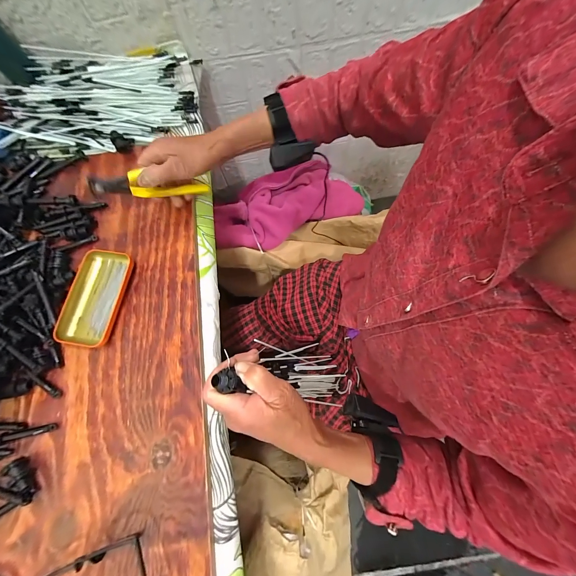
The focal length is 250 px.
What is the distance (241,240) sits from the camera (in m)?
0.76

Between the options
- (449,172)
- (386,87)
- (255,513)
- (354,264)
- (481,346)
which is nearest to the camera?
(481,346)

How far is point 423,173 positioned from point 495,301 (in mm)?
125

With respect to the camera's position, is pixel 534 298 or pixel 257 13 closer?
pixel 534 298

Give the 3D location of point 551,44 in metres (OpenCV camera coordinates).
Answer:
(0.150, -0.139, 0.144)

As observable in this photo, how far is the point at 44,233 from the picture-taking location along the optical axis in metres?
0.44

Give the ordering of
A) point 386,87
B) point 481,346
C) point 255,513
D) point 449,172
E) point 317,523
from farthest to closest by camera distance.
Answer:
point 317,523
point 255,513
point 386,87
point 449,172
point 481,346

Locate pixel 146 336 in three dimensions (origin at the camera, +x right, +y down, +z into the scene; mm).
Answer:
(-211, 72, 375)

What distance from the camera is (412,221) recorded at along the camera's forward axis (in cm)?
23.0

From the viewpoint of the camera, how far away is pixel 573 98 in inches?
4.52

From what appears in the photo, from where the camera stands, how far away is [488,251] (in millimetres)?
164

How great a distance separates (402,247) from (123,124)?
21.93 inches

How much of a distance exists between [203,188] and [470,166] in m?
0.37

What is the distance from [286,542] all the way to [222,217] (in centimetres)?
77.0

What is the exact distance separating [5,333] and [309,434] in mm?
443

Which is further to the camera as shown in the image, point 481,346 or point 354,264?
point 354,264

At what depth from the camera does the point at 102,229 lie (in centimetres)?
43.7

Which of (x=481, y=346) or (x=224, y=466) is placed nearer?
(x=481, y=346)

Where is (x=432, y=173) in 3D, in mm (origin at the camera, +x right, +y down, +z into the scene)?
(120, -95, 209)

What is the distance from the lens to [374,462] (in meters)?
0.28

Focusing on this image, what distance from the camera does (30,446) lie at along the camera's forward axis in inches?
13.53

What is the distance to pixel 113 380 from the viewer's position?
360mm

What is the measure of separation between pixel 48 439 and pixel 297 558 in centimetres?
49.5
